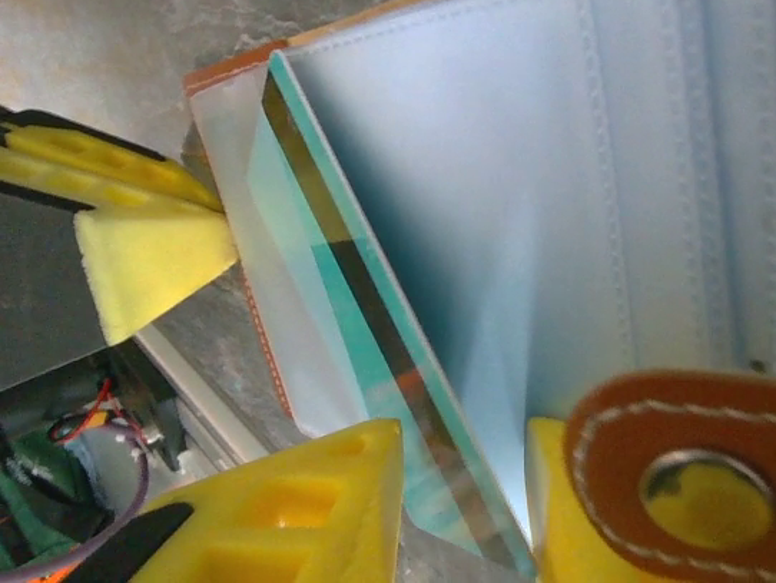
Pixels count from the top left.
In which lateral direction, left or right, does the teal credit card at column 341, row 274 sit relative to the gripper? Left
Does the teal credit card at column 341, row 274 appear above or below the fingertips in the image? Above
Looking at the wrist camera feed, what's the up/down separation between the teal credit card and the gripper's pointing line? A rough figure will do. Up: 2cm
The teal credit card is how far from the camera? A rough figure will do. 11cm
